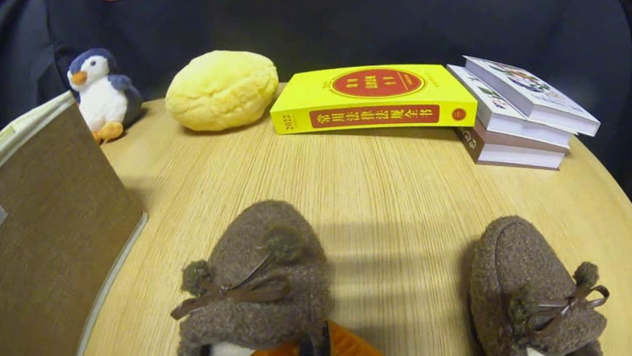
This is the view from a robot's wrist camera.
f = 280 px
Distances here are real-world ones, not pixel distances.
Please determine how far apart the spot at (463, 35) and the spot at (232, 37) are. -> About 528 mm.
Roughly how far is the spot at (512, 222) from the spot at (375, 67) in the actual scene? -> About 387 mm.
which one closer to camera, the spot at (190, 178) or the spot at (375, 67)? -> The spot at (190, 178).
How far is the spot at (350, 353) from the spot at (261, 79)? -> About 372 mm.
